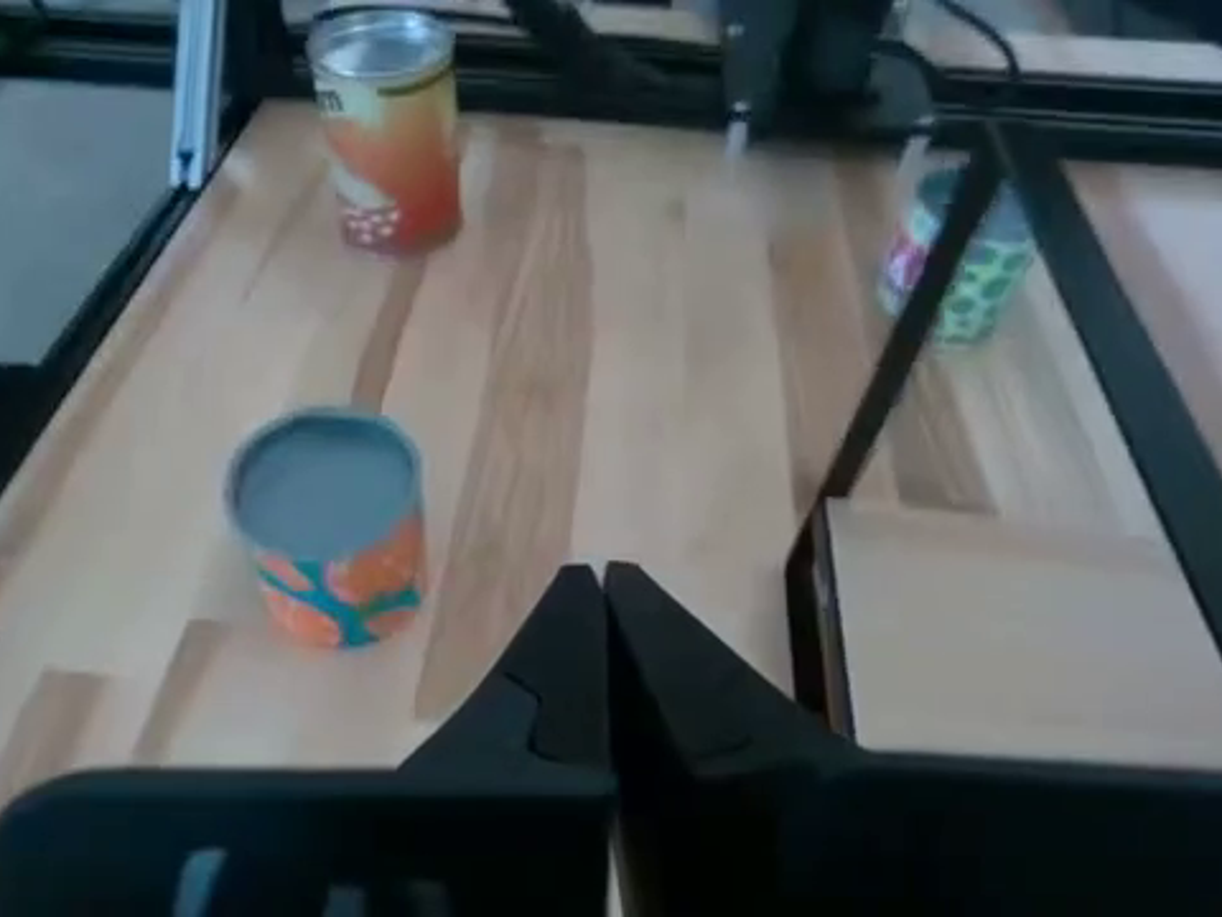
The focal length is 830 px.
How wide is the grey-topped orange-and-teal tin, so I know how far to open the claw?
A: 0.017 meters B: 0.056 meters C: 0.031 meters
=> B
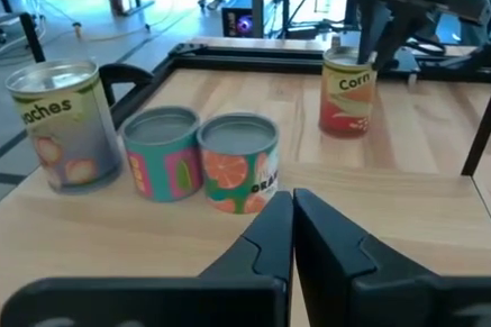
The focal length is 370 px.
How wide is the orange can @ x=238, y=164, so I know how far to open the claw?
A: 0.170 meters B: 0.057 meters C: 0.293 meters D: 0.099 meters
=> B
